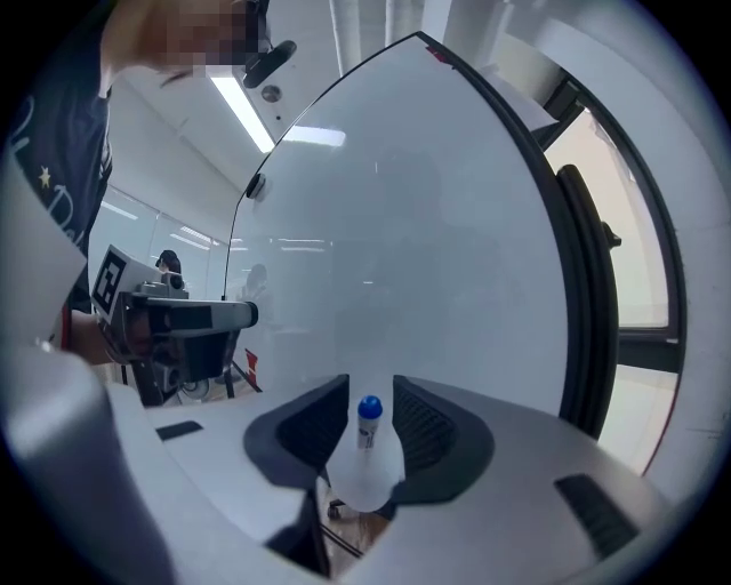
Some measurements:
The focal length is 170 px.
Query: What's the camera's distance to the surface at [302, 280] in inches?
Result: 11.5 inches.
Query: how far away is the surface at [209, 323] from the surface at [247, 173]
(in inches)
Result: 142.8 inches.
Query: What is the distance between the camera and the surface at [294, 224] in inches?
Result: 13.0 inches.
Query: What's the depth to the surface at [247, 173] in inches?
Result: 90.3 inches.
